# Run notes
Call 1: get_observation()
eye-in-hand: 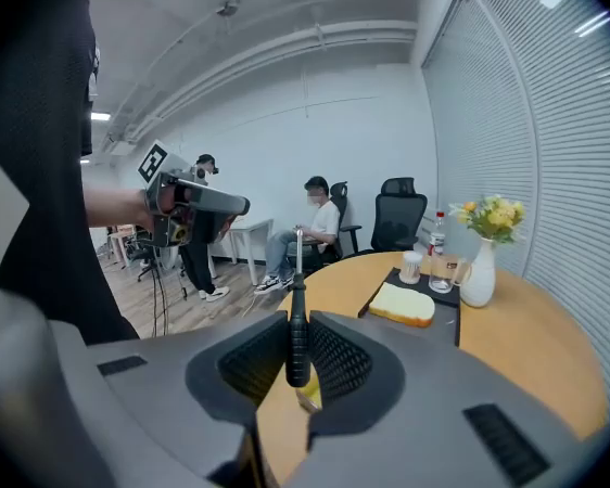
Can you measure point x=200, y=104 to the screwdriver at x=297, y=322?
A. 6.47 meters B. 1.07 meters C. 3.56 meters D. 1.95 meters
C
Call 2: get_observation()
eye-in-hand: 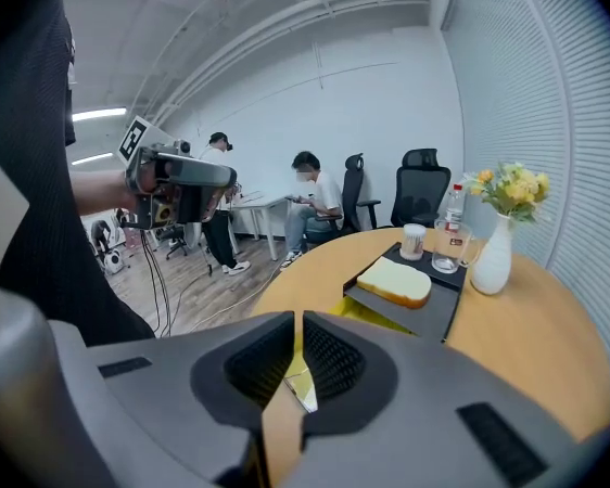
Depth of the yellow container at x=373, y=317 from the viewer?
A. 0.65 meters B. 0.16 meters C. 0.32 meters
C
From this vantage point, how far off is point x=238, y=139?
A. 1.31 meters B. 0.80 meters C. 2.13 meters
C
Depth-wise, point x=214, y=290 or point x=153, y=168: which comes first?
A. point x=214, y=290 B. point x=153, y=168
B
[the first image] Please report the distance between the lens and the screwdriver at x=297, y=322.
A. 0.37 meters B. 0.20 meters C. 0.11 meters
C
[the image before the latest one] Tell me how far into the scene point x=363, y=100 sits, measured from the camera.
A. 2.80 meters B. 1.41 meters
B
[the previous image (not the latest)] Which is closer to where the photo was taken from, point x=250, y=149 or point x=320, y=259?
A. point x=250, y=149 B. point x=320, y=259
B
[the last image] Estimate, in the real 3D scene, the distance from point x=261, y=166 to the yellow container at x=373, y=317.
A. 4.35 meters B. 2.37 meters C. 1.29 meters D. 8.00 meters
B
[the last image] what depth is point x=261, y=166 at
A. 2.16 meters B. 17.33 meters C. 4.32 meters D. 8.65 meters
A
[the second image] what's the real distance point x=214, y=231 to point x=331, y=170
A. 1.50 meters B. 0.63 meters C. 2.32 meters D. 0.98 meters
A
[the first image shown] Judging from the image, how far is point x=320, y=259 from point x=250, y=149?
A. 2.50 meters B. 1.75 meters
B
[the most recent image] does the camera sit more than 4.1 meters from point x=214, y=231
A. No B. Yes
A
